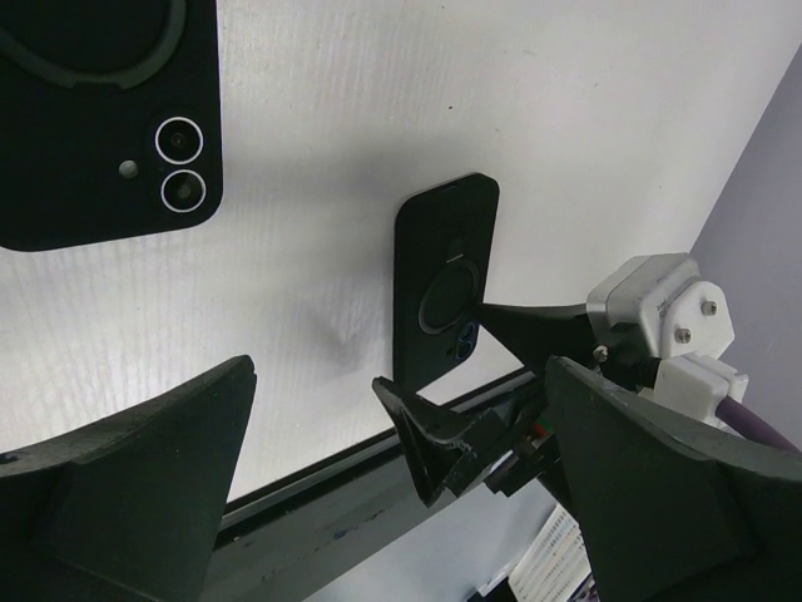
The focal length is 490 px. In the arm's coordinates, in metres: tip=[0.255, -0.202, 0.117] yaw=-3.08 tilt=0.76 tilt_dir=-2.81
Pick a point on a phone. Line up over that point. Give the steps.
Phone: at (446, 222)
Going straight down, the gripper lands at: (238, 235)
Offset right in the image ≈ 0.115 m
Offset up in the image ≈ -0.034 m (measured parallel to the ground, though from here the point appears above the landing spot)
Image right, in the arm's axes = (cos(yaw), sin(yaw)) = (cos(-3.08), sin(-3.08)) = (-0.998, -0.062)
Image up, in the arm's axes = (-sin(yaw), cos(yaw)) = (0.062, -0.998)
Move = offset right · image right + offset up · image up = 0.115 · (-0.998, -0.062) + (-0.034) · (0.062, -0.998) = (-0.117, 0.027) m
Goal = tip + move = (0.255, -0.202) + (-0.117, 0.027) = (0.138, -0.175) m
Distance to move = √((-0.117)² + 0.027²) = 0.120 m
Lined up to begin with (within 0.02 m)? 0.120 ≥ 0.02, so no
